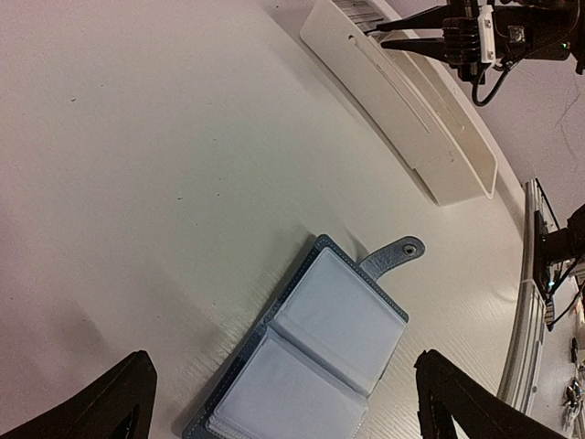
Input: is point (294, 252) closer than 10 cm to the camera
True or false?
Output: False.
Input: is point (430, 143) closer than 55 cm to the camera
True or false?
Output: True.
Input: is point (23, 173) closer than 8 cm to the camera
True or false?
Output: False.
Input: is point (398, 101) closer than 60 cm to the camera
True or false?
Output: True.
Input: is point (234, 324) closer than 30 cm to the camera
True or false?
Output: True.
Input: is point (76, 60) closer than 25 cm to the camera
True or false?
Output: True.
